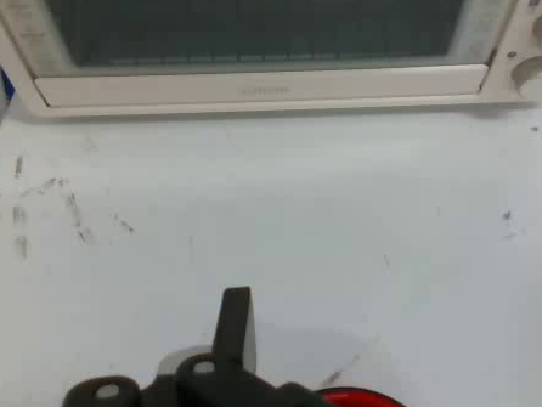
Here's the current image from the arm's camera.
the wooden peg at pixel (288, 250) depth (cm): Can't see any wooden peg.
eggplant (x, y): Not in the image.
